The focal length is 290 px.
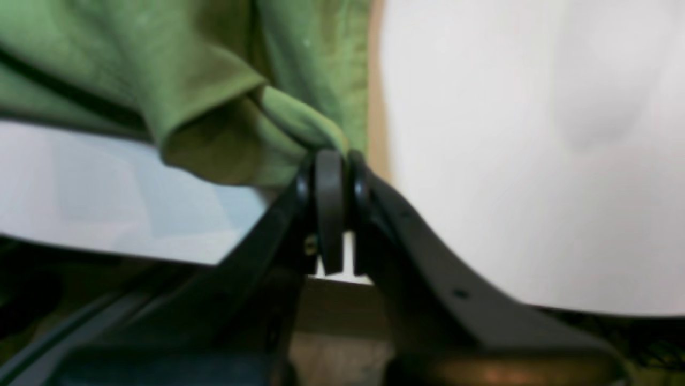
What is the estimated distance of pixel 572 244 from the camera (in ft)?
0.590

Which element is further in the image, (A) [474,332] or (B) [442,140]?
(B) [442,140]

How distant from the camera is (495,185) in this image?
0.167 metres

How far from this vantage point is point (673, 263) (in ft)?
0.629

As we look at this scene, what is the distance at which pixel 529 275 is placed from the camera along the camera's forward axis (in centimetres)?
18.0

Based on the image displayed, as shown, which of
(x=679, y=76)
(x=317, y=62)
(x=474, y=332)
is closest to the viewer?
(x=474, y=332)

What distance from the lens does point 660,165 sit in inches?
7.10

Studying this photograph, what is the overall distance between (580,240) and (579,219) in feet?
0.047

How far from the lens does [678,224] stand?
7.40 inches

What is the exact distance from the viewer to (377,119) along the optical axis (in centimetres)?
15.6

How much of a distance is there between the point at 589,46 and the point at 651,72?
46 mm

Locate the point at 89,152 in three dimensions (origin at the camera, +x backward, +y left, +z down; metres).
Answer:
(-0.150, 0.131, -0.021)

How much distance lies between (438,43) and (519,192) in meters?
0.095

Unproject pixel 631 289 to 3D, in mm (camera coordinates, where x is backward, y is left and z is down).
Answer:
(-191, -190, 63)

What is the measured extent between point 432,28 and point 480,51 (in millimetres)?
30

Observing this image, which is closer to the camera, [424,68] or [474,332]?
[474,332]

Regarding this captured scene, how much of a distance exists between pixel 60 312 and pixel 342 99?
1.246 m

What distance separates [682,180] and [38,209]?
377 millimetres

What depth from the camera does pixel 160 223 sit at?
158 millimetres

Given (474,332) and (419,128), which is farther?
(419,128)

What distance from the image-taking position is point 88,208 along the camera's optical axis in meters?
0.152

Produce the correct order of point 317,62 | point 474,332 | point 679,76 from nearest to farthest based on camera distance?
point 474,332 < point 317,62 < point 679,76

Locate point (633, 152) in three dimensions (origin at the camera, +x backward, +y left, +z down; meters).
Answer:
(-0.177, -0.177, -0.025)
